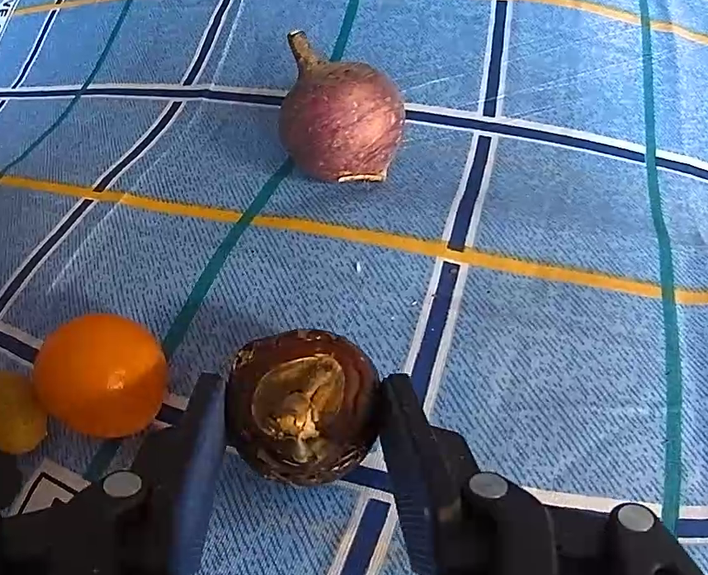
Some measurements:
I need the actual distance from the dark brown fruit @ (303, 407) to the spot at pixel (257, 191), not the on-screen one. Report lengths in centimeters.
11.5 centimeters
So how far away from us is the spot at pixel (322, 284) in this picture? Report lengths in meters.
0.165 meters
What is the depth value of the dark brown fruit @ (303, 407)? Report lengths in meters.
0.105 meters
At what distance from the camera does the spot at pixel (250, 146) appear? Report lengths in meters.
0.218 meters
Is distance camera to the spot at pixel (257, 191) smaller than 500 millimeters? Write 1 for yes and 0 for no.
1
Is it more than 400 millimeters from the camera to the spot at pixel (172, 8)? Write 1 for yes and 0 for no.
0
